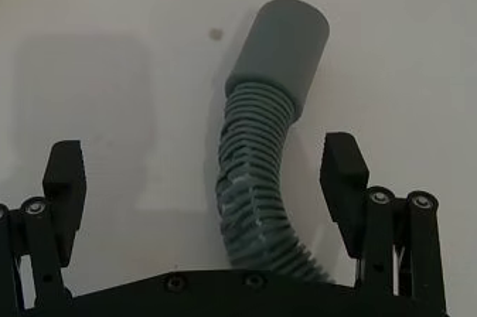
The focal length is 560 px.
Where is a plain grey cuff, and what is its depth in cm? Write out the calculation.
Location: (283, 44)
Endpoints: (245, 38), (316, 67)
Size in pixels = √((316 − 245)² + (67 − 38)²) = 77 px
Physical size ≈ 2.6 cm
Depth = focal length × physical size ÷ size in pixels = 560 × 2.6 ÷ 77 = 18.9 cm
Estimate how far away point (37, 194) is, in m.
0.176
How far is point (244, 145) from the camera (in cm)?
16.5
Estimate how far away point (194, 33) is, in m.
0.214
